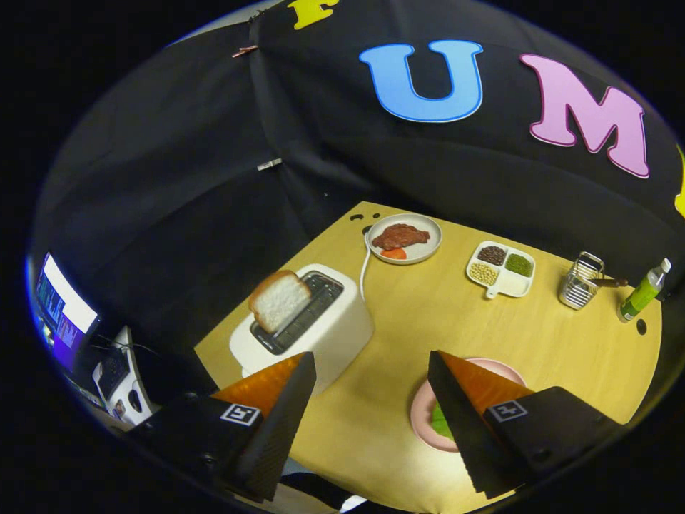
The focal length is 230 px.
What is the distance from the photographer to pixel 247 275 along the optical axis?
0.934 meters

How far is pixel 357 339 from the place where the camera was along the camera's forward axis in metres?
0.372

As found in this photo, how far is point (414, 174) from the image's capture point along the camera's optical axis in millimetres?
647

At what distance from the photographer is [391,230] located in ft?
2.090

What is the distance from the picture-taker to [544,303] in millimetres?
355

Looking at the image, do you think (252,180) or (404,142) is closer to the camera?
(404,142)

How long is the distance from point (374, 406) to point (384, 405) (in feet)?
0.057

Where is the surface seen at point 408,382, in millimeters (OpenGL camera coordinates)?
(107, -249, -339)

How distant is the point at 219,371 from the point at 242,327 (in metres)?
0.285

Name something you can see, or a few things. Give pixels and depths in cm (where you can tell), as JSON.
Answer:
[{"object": "round plate", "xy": [424, 250], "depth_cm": 57.5}, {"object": "white toaster", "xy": [303, 325], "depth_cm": 29.5}, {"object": "white divided tray", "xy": [514, 284], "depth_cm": 40.8}, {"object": "wire holder", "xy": [580, 280]}, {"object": "white cord", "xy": [364, 268]}, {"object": "green bottle", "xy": [643, 291]}]

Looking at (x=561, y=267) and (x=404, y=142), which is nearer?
(x=561, y=267)

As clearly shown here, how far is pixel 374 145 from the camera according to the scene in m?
0.651

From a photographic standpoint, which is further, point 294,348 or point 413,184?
point 413,184

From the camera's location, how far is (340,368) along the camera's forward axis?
358mm

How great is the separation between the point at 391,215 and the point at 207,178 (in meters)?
0.664

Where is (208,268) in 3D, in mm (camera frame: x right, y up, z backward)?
(-523, -42, -803)

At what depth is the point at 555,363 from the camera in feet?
0.816

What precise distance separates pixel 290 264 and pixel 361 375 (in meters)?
0.419
